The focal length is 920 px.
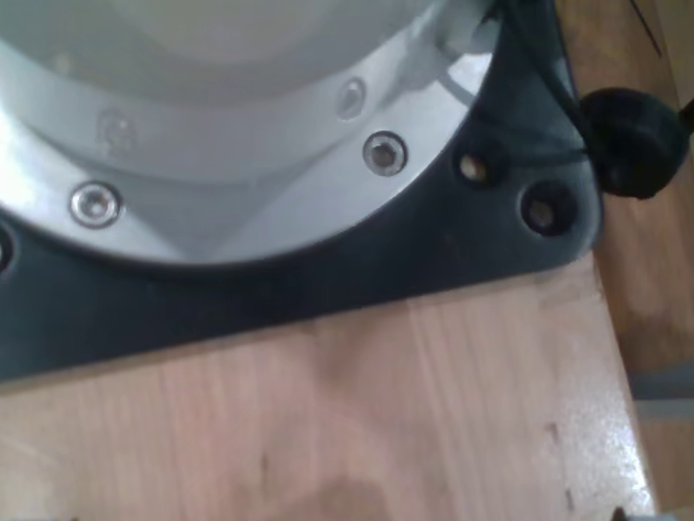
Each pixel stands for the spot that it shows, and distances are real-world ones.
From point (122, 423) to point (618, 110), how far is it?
11.9 cm

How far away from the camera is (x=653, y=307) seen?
1.046m

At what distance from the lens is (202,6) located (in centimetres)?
7.8

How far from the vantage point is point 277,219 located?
156 millimetres

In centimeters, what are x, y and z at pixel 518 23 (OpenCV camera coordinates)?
(2.8, -3.8, 15.1)

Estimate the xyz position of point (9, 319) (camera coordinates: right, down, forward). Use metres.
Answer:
(-0.063, 0.011, 0.176)

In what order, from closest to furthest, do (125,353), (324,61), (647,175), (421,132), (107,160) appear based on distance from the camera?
(324,61)
(107,160)
(421,132)
(125,353)
(647,175)

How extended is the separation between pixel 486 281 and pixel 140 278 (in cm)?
7.1

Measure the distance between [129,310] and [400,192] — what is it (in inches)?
2.10

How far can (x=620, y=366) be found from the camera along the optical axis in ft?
0.645

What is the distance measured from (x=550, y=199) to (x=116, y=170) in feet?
0.335

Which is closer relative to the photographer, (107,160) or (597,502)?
(107,160)

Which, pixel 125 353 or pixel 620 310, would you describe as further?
pixel 620 310

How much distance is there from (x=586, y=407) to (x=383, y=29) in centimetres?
12.6

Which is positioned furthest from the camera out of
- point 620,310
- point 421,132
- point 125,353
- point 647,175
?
point 620,310

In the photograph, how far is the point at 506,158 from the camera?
0.197 meters

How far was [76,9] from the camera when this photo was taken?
0.263 ft

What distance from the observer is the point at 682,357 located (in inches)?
41.06

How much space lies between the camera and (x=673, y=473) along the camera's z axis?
0.994 meters

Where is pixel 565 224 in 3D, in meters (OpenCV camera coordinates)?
(0.047, -0.008, 0.197)

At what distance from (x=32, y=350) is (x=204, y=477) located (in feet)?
0.133

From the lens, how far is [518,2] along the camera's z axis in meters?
0.147
